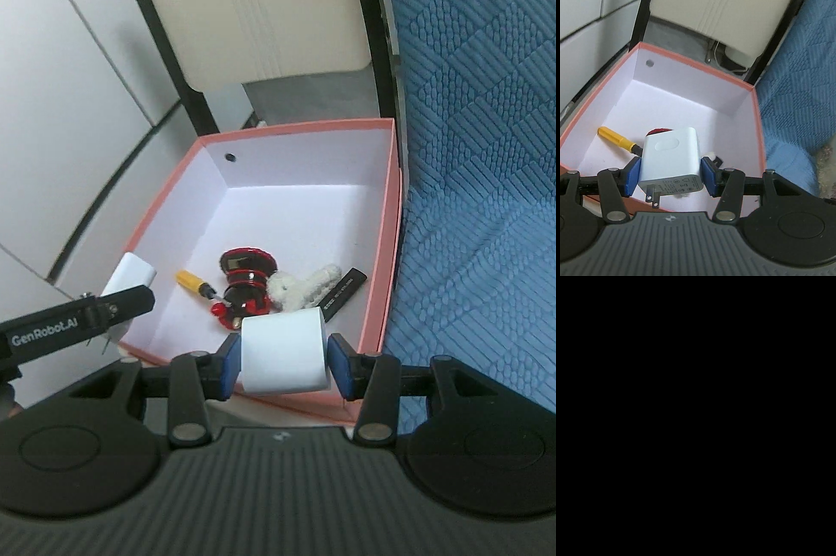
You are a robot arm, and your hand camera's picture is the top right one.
How wide does the hand have to open to take the white wall charger at x=672, y=157?
A. 6.7 centimetres B. 4.5 centimetres
Answer: B.
Which is closest to the camera between the pink box at x=758, y=120 and the white wall charger at x=672, y=157?
A. the white wall charger B. the pink box
Answer: A.
